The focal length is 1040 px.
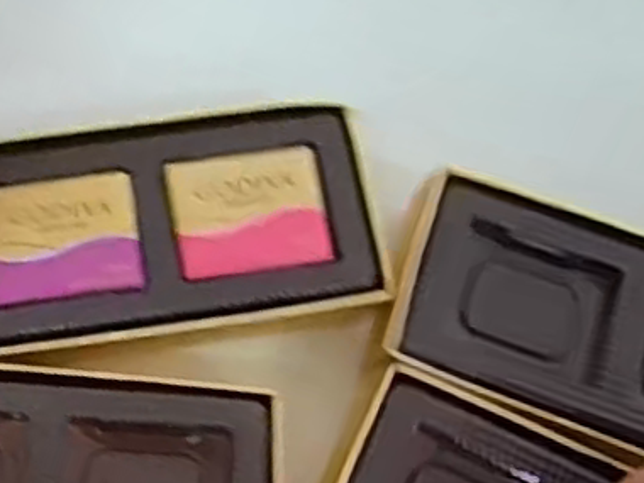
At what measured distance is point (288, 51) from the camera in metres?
0.327

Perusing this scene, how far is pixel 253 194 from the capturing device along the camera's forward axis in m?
0.273

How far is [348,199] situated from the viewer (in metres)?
0.280

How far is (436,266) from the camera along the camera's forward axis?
280mm

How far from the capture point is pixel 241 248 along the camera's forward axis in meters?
0.269

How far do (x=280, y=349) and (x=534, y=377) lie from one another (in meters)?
0.067

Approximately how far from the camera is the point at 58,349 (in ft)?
0.827

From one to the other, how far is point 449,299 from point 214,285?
0.206ft

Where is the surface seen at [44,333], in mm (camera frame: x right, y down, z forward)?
(-69, 23, 252)

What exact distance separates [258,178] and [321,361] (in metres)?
0.057

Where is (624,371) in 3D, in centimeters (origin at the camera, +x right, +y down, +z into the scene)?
(7.6, 3.4, 28.5)

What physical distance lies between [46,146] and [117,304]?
0.154 ft

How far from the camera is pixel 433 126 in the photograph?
1.059 ft

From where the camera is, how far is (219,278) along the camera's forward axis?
265mm

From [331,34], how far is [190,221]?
0.093 metres

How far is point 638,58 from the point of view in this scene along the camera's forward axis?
344 millimetres

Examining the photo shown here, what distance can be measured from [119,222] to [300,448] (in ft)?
0.267

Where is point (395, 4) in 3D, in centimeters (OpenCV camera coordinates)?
(2.1, -7.3, 33.6)
